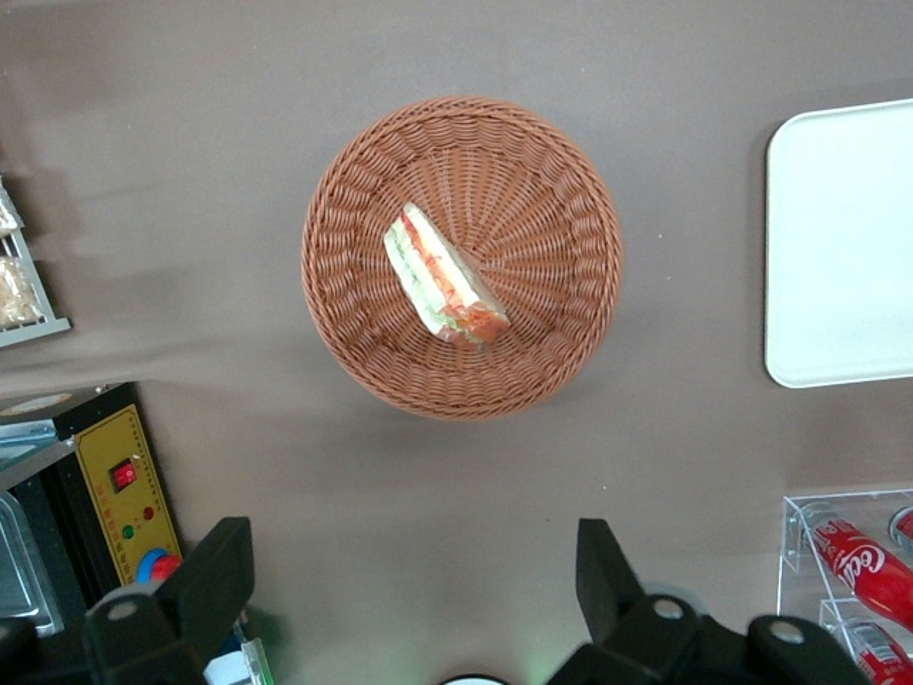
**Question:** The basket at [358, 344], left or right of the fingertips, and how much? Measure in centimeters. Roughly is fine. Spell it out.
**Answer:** left by nine centimetres

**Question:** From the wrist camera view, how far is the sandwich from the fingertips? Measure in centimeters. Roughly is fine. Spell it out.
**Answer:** thirty-two centimetres

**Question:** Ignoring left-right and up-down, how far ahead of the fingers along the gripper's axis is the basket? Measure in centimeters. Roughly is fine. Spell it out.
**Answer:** thirty-nine centimetres

